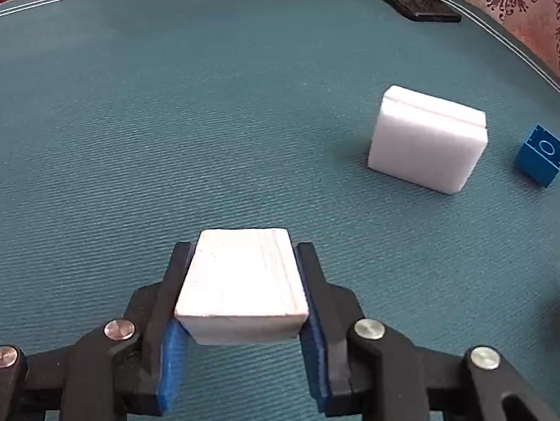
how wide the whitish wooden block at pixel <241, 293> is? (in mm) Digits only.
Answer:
30
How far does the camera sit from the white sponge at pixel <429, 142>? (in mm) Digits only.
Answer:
187
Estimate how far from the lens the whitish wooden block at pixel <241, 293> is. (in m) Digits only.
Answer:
0.093
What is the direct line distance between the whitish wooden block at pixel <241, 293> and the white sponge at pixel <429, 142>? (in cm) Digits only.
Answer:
14.1
